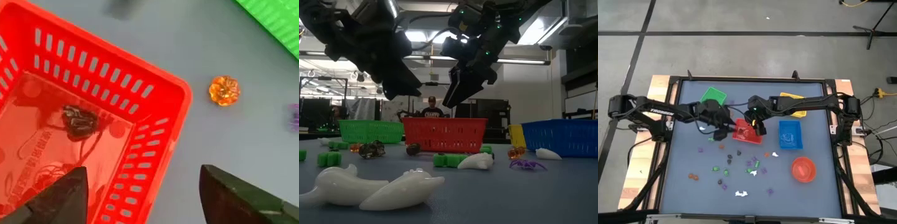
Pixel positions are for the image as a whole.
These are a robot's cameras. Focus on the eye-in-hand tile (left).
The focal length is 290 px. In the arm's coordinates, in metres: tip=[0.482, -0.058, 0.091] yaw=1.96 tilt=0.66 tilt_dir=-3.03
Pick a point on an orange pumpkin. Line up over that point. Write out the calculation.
Orange pumpkin: at (223, 90)
Going straight down, the gripper lands at: (106, 194)
Offset right in the image ≈ 0.090 m
Offset up in the image ≈ 0.080 m
Image right, in the arm's axes = (cos(yaw), sin(yaw)) = (cos(1.96), sin(1.96)) = (-0.379, 0.925)
Image up, in the arm's axes = (-sin(yaw), cos(yaw)) = (-0.925, -0.379)
Move = offset right × image right + offset up × image up = 0.090 × (-0.379, 0.925) + 0.080 × (-0.925, -0.379) = (-0.108, 0.053) m
New position = tip + move = (0.482, -0.058) + (-0.108, 0.053) = (0.374, -0.005) m
Length of the move = √((-0.108)² + 0.053²) = 0.120 m
Lined up before the move (within 0.02 m)? 0.120 ≥ 0.02, so no
